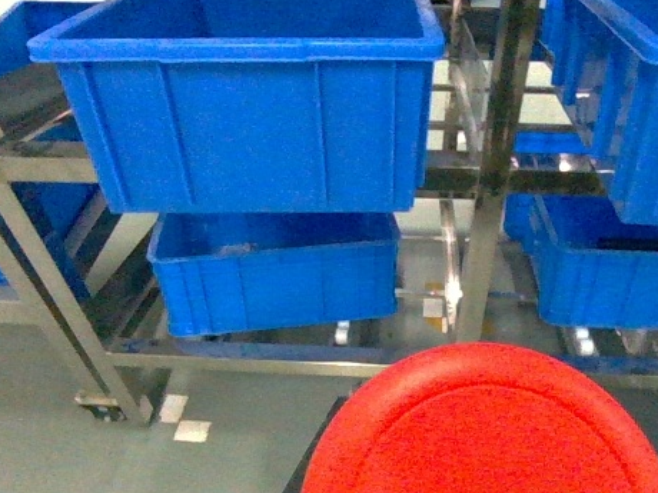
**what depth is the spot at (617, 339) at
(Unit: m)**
1.314

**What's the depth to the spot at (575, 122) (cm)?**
78.8

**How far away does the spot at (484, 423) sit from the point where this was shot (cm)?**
6.3

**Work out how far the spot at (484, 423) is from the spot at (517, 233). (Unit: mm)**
1328

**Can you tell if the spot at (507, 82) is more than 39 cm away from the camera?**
yes

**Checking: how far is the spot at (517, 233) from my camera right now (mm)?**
1320

